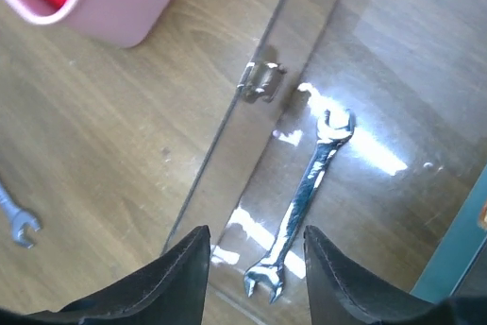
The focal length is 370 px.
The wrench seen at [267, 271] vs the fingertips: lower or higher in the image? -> The wrench seen at [267, 271] is lower in the image.
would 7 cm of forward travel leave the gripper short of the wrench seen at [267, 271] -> no
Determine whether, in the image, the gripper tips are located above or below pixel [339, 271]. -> In the image, the gripper tips are above pixel [339, 271].
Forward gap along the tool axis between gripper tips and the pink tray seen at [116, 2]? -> 6.9 in from the fingertips.
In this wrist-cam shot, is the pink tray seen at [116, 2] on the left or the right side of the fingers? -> Pretty sure it's left.
